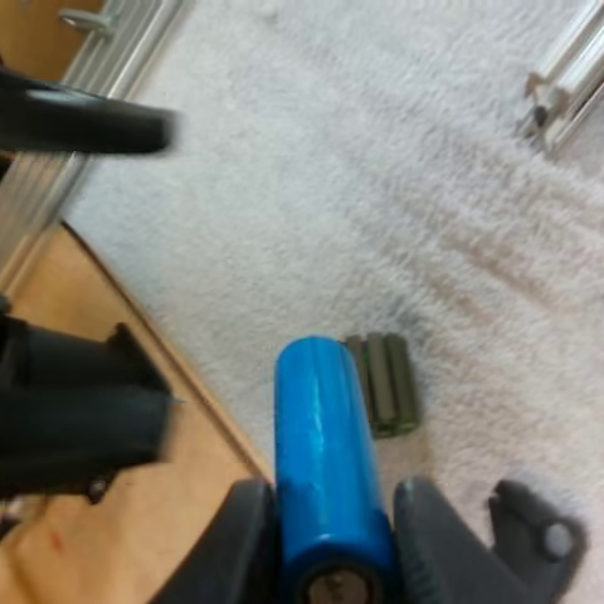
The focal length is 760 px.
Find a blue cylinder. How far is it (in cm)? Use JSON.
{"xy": [335, 527], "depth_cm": 9.9}
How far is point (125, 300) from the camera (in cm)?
52.5
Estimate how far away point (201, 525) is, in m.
0.428
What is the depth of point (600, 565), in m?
0.294
